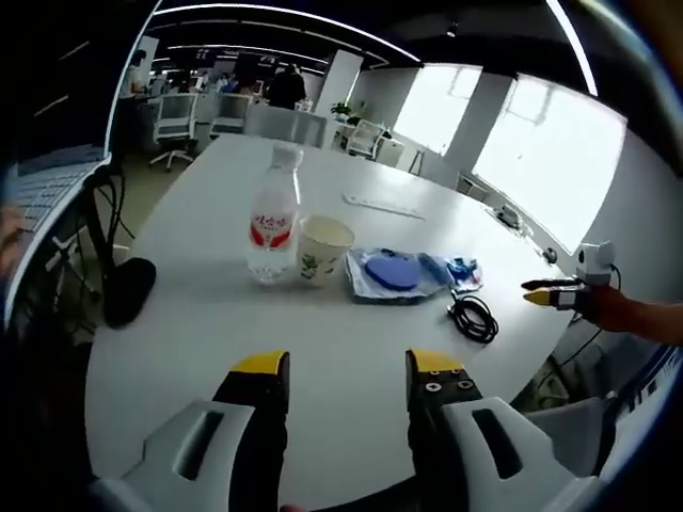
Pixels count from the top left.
Since the blue patterned packet won't move, the paper cup must go to the right in the image to meet it.
In terms of distance from the viewer, the blue disc is, compared with the long thin strip, closer.
the paper cup is the destination; in depth from the camera, the blue patterned packet goes closer
